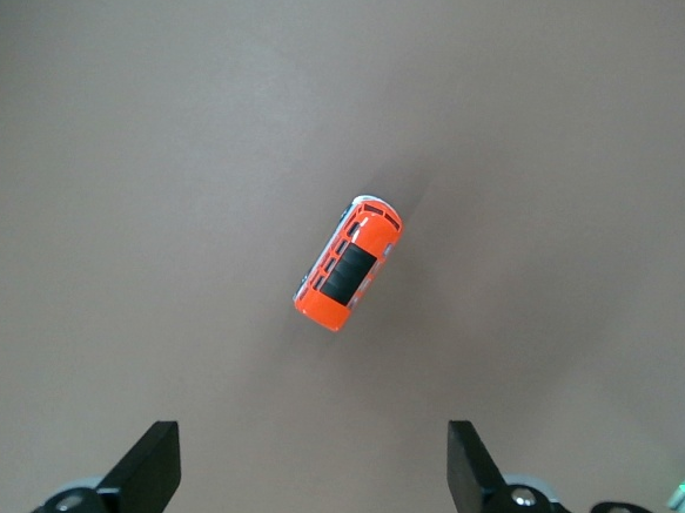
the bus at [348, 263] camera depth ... 0.381 m
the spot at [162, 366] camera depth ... 0.448 m
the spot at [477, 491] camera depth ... 0.114 m
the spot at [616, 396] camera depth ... 0.486 m
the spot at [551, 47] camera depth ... 0.413 m
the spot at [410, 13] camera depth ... 0.400 m
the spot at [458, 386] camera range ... 0.472 m
